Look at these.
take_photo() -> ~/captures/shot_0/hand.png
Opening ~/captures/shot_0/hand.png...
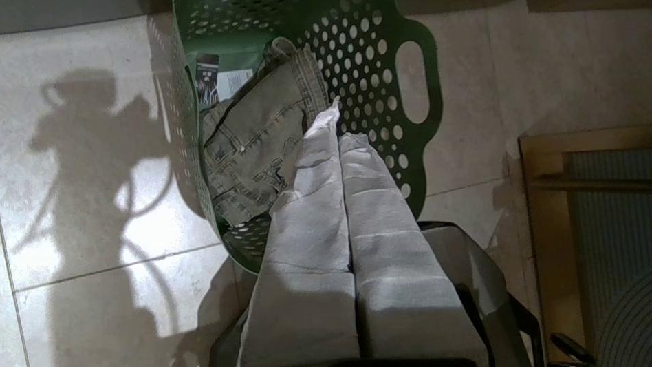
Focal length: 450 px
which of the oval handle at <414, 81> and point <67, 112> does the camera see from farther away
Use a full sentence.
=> Of the oval handle at <414, 81> and point <67, 112>, the more remote from the camera is the oval handle at <414, 81>.
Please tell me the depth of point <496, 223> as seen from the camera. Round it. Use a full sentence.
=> The estimated depth of point <496, 223> from the camera is 41 inches.
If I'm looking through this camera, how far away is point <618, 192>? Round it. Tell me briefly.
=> Point <618, 192> sits 33 inches from the camera.
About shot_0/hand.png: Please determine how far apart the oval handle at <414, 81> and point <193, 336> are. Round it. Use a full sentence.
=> As the crow flies, the oval handle at <414, 81> to point <193, 336> is 26 inches.
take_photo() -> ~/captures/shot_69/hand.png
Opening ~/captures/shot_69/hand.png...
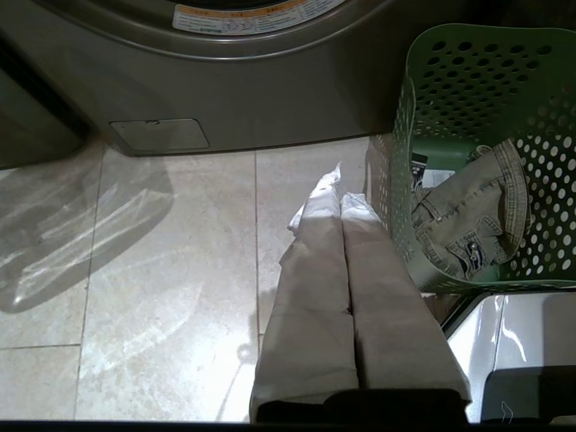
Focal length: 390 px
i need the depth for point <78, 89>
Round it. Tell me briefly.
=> The distance from the camera to point <78, 89> is 24 inches.
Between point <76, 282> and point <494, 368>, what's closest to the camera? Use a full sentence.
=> Of point <76, 282> and point <494, 368>, the camera is closer to point <494, 368>.
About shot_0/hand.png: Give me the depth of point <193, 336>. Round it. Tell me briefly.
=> Point <193, 336> lies at roughly 30 inches from the camera.
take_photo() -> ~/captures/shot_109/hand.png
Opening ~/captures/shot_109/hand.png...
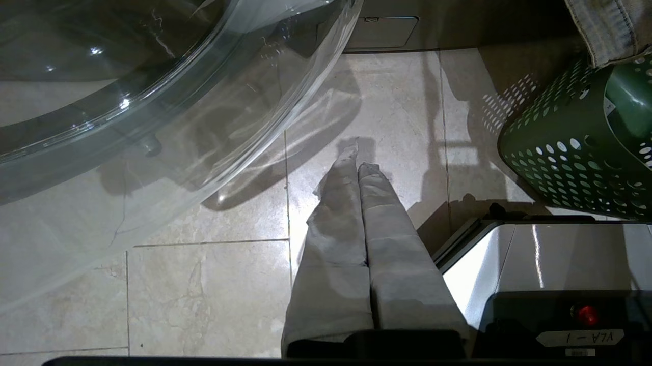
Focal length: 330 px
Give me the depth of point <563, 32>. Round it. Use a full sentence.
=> Seen from the camera, point <563, 32> lies at a depth of 26 inches.
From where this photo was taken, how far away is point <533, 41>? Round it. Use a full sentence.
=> In this image, the depth of point <533, 41> is roughly 27 inches.
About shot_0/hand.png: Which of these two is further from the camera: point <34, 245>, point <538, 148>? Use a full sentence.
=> Of the two, point <34, 245> and point <538, 148>, the farther is point <538, 148>.
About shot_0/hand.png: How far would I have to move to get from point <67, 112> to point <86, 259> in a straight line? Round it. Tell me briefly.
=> Straight-line distance, point <67, 112> to point <86, 259>: 9 inches.
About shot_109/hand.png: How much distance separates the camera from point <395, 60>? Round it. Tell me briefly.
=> The scene depth at point <395, 60> is 27 inches.
